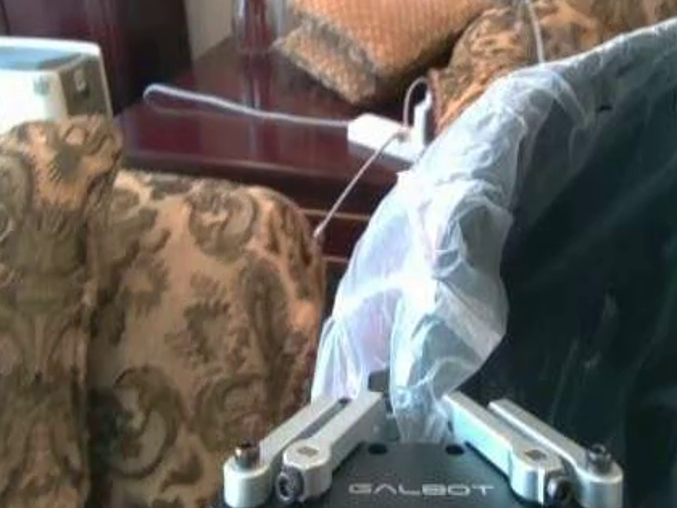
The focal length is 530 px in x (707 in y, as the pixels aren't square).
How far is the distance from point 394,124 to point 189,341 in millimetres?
752

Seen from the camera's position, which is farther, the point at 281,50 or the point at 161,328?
the point at 281,50

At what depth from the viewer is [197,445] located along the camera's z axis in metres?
0.57

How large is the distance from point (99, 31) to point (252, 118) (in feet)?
2.08

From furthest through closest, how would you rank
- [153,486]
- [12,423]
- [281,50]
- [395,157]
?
[281,50] > [395,157] > [153,486] > [12,423]

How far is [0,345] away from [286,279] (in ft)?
0.88

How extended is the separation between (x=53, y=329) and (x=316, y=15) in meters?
1.05

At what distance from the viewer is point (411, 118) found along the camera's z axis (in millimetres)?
1266

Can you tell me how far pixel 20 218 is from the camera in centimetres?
52.1

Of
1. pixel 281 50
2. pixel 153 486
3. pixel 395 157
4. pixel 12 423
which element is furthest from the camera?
pixel 281 50

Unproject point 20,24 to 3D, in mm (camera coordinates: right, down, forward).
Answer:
(-1015, -552, 1716)

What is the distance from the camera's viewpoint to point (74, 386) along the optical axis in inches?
20.80

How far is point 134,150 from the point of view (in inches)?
49.27

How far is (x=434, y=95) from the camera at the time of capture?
3.598 feet

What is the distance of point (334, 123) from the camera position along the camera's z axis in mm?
1286

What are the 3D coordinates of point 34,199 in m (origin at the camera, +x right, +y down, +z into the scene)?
(-0.291, -0.041, 0.523)

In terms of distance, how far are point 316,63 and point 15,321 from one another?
107.5 centimetres

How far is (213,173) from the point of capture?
1.21m

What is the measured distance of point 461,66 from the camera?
109.4 centimetres

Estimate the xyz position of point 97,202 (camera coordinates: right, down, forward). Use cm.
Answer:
(-24.9, -4.1, 56.2)

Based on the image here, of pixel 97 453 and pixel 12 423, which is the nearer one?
pixel 12 423

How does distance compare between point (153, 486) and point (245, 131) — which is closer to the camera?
point (153, 486)

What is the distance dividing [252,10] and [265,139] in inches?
21.38
